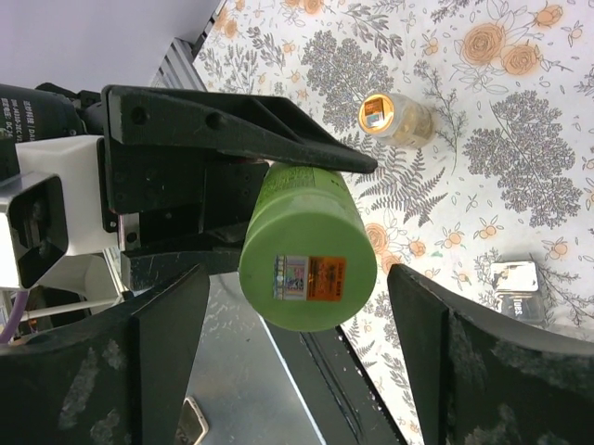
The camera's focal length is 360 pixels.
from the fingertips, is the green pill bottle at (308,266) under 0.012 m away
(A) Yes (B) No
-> (B)
